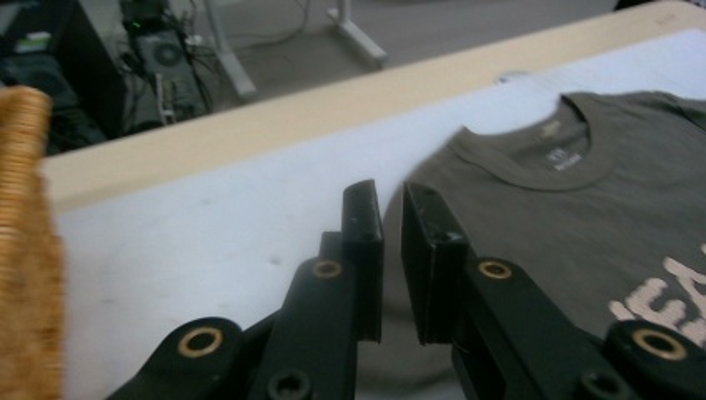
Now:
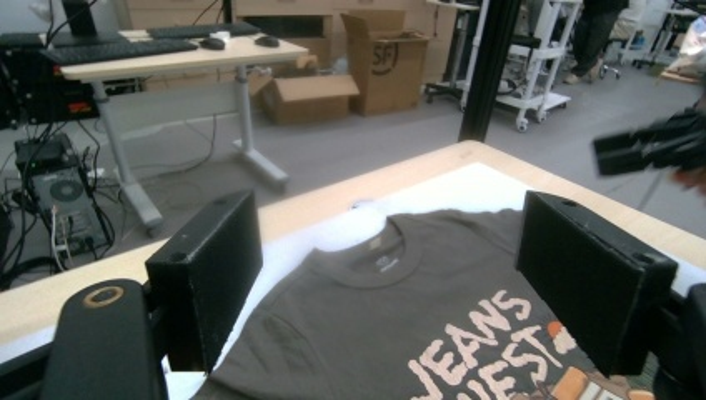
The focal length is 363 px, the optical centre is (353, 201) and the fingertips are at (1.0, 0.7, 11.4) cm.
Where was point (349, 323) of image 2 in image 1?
[517, 233]
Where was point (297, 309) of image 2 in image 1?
[444, 205]
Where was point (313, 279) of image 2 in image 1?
[462, 168]
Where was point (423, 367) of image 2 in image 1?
[634, 315]
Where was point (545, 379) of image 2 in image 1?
out of view
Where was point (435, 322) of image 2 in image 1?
[647, 252]
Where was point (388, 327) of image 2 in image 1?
[575, 248]
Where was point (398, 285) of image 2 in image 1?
[585, 192]
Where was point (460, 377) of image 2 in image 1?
[697, 341]
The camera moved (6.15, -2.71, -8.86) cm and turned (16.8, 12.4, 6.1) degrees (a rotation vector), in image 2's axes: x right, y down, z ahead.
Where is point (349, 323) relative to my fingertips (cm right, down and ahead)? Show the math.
Same point in image 1: (517, 233)
Lens distortion: small
Corrected for the turn = (517, 233) rotated by (-16.8, -12.4, -6.1) degrees = (444, 326)
Shift in x = 444 - 349 = 95 px
Pixels from centre = 444 - 353 = 91 px
Depth = (focal length · move right - pixels from centre · move ahead) / shift = (363 · 6.15 - 91 · (-8.86)) / 95 = (2232.45 - (-806.26)) / 95 = 3038.71 / 95 = 32.0 cm
Right of the camera = (x - centre x) · depth / focal length = (349 - 353) · 32.0 / 363 = -0.4 cm
Down from the camera = (y - centre y) · depth / focal length = (323 - 201) · 32.0 / 363 = 10.8 cm
From the fingertips = (right, down, depth) - fingertips = (-0.4, 10.8, 32.0) - (1.0, 0.7, 11.4) = (-1.4, 10.1, 20.6) cm
Would closing now pinch that exact spot? no
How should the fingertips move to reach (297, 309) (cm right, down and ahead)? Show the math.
Same point in image 1: (444, 205)
Lens distortion: small
Corrected for the turn = (444, 205) rotated by (-16.8, -12.4, -6.1) degrees = (371, 307)
Shift in x = 371 - 297 = 74 px
Pixels from centre = 371 - 353 = 18 px
Depth = (focal length · move right - pixels from centre · move ahead) / shift = (363 · 6.15 - 18 · (-8.86)) / 74 = (2232.45 - (-159.48)) / 74 = 2391.93 / 74 = 32.3 cm
Right of the camera = (x - centre x) · depth / focal length = (297 - 353) · 32.3 / 363 = -5.0 cm
Down from the camera = (y - centre y) · depth / focal length = (309 - 201) · 32.3 / 363 = 9.6 cm
From the fingertips = (right, down, depth) - fingertips = (-5.0, 9.6, 32.3) - (1.0, 0.7, 11.4) = (-6.0, 8.9, 20.9) cm
Would closing now pinch that exact spot? no
